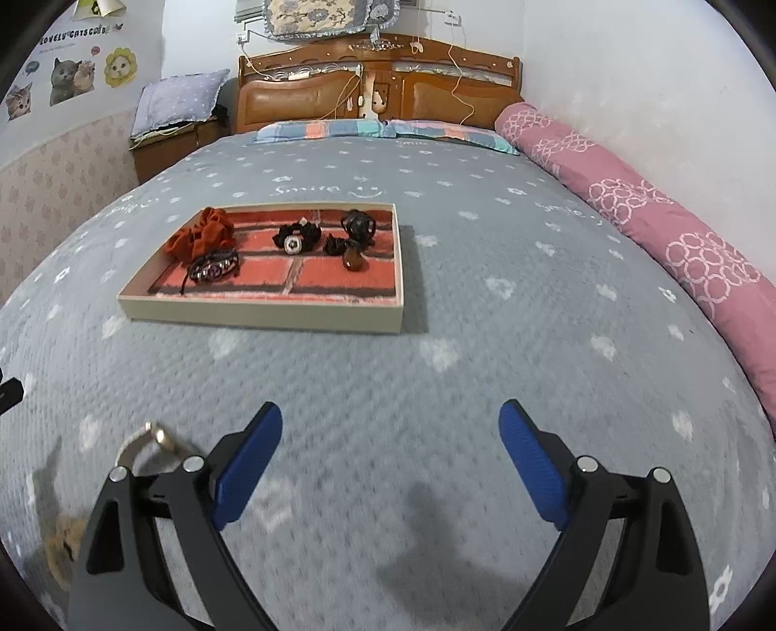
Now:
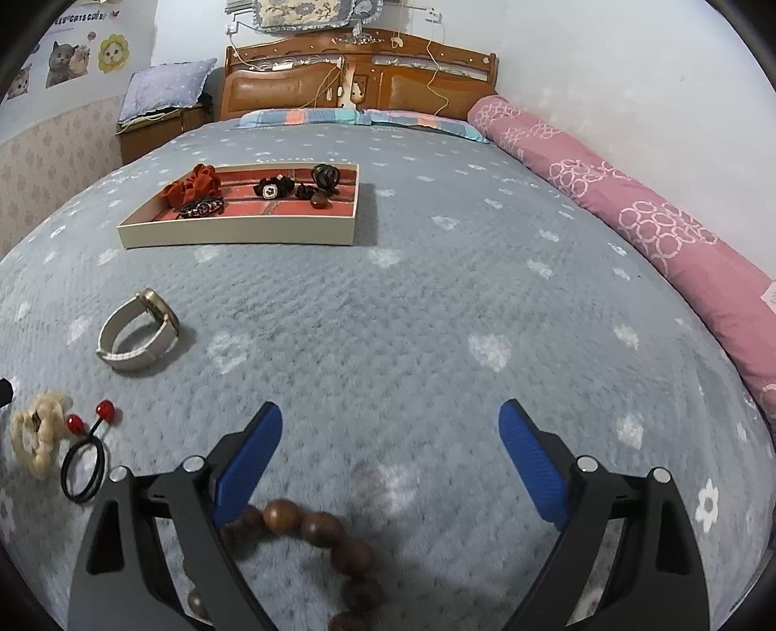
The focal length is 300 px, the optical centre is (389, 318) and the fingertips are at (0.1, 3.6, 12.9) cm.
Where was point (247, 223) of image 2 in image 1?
[270, 308]
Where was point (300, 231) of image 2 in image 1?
[337, 320]
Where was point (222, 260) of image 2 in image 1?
[243, 357]
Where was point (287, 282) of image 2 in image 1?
[327, 399]
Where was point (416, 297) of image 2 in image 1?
[481, 417]
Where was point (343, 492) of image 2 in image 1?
out of view
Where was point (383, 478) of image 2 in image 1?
out of view
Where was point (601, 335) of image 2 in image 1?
[660, 433]
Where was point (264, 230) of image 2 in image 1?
[291, 316]
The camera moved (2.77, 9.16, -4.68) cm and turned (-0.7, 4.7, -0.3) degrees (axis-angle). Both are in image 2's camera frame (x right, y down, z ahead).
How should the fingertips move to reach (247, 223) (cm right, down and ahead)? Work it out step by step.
Match in image 1: (270, 308)
Lens distortion: too large to triangulate
Depth by eye ≈ 28.8 cm
Right of the camera ≈ -15.4 cm
Down from the camera ≈ -10.3 cm
From the fingertips = (right, down, depth) − fingertips = (-15.4, -10.3, 28.8) − (0.1, 3.6, 12.9) = (-15.5, -13.9, 15.9) cm
Between the fingers? no
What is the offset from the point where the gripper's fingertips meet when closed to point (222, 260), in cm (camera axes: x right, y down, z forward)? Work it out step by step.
Match in image 1: (243, 357)
Lens distortion: too large to triangulate
Depth by eye ≈ 27.7 cm
Right of the camera ≈ -17.6 cm
Down from the camera ≈ -6.1 cm
From the fingertips = (right, down, depth) − fingertips = (-17.6, -6.1, 27.7) − (0.1, 3.6, 12.9) = (-17.7, -9.7, 14.8) cm
Between the fingers? no
